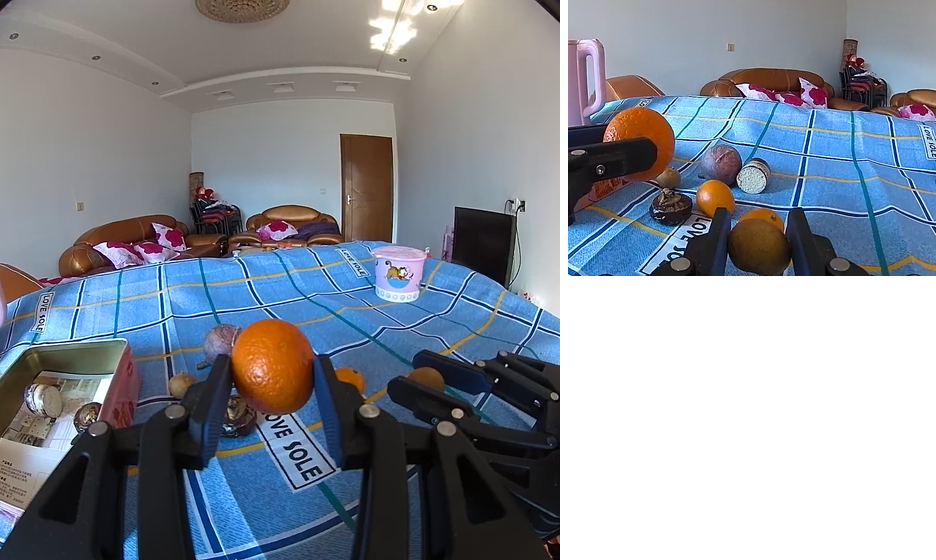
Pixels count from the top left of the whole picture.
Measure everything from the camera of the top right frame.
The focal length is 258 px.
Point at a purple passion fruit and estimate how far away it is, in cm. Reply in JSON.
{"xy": [720, 164], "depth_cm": 27.5}
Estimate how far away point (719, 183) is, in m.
0.238
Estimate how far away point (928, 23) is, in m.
3.076
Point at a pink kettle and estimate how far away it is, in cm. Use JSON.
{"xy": [568, 82], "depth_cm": 42.4}
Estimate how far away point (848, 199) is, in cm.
26.4
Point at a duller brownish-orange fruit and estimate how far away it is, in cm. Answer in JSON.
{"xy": [759, 247], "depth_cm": 9.8}
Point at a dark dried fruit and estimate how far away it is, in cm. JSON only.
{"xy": [671, 206], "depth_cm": 21.2}
